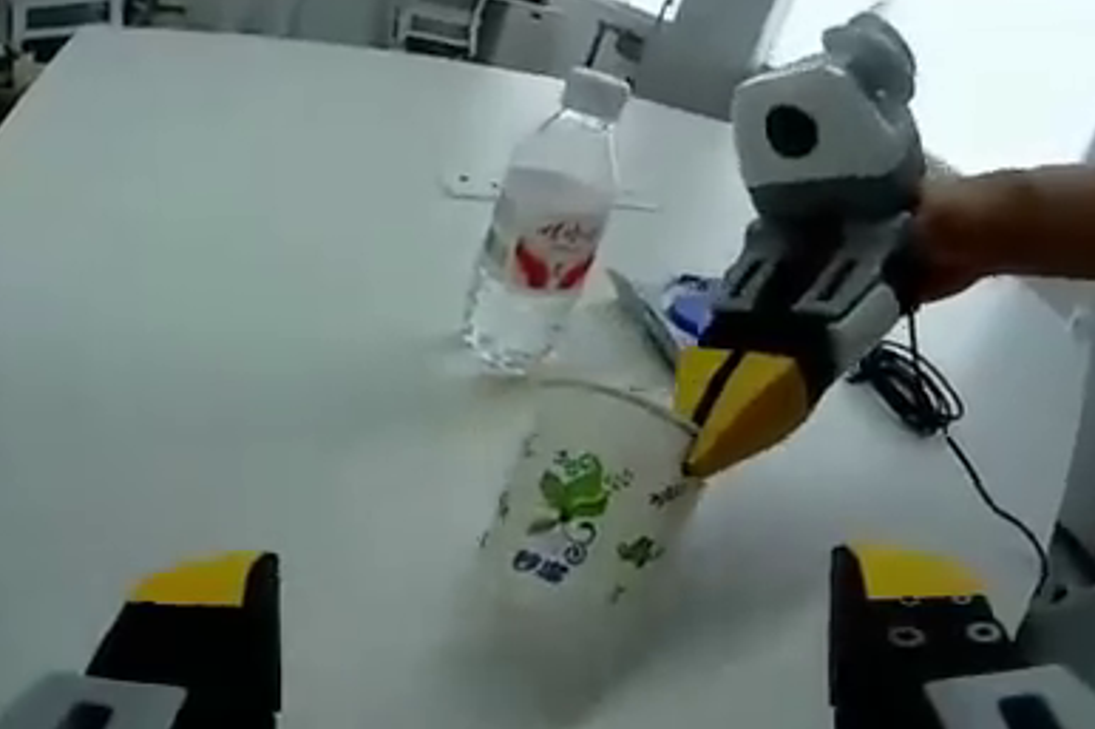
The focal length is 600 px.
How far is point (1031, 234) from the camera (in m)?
0.236
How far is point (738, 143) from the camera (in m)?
0.246
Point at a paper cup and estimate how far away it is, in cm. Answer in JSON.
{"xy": [599, 497], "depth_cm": 18.1}
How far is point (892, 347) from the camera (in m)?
0.587
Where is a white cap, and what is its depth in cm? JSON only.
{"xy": [599, 95], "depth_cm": 27.8}
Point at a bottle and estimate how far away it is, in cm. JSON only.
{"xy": [560, 185], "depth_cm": 29.2}
